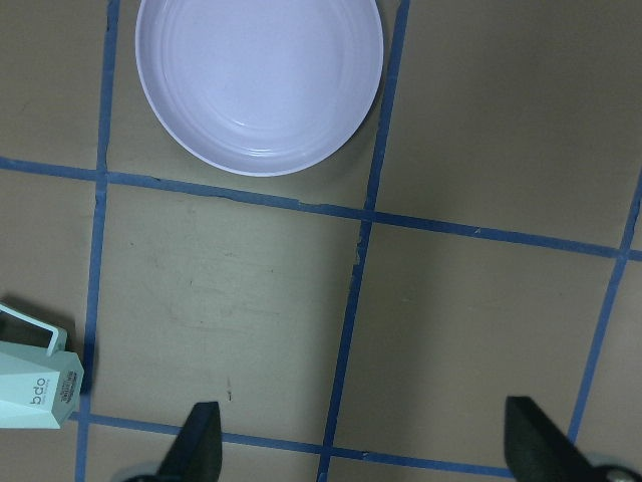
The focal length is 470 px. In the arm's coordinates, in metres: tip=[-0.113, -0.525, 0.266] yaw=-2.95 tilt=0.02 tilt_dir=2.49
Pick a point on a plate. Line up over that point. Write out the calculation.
Plate: at (262, 85)
Where the gripper would land: (334, 265)
Offset right in the picture ~ -0.059 m
Offset up in the picture ~ 0.161 m
Picture right, in the arm's axes = (cos(yaw), sin(yaw)) = (cos(-2.95), sin(-2.95)) = (-0.982, -0.190)
Picture up, in the arm's axes = (-sin(yaw), cos(yaw)) = (0.190, -0.982)
Move = offset right * picture right + offset up * picture up = -0.059 * (-0.982, -0.190) + 0.161 * (0.190, -0.982) = (0.089, -0.147) m
Goal = tip + move = (-0.113, -0.525) + (0.089, -0.147) = (-0.024, -0.672) m
Distance to move = sqrt(0.089**2 + (-0.147)**2) = 0.172 m
Lined up before the move (within 0.02 m)? 0.172 >= 0.02, so no
